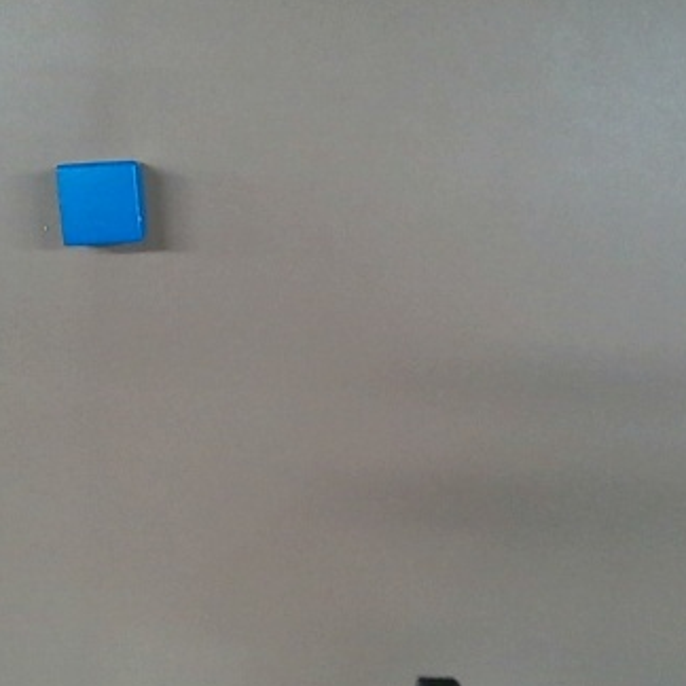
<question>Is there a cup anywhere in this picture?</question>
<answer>No, there is no cup in view.</answer>
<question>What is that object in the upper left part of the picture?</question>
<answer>It is a blue block.</answer>
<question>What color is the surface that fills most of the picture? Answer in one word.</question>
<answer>Gray</answer>
<question>Quick check: width of the blue block at (x=102, y=202)? I need it in millimetres. No need to be exact.</question>
<answer>56</answer>
